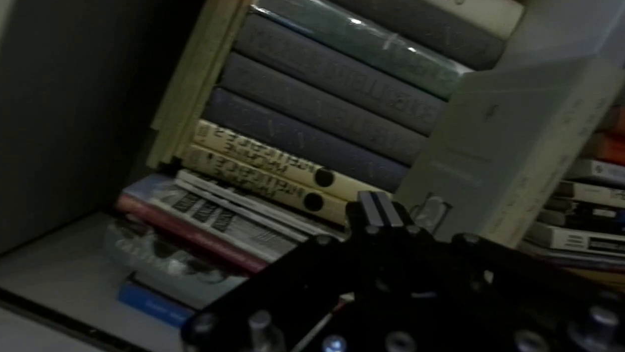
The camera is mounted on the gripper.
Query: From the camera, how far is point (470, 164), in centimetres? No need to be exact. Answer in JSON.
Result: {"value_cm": 28}
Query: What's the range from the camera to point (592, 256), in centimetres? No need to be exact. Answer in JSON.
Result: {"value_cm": 41}
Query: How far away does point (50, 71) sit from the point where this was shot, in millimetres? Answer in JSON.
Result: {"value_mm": 275}
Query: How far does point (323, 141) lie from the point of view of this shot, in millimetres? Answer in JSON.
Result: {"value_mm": 379}
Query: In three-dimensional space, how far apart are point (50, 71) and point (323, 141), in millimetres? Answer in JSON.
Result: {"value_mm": 253}
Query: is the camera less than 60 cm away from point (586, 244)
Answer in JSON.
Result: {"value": true}
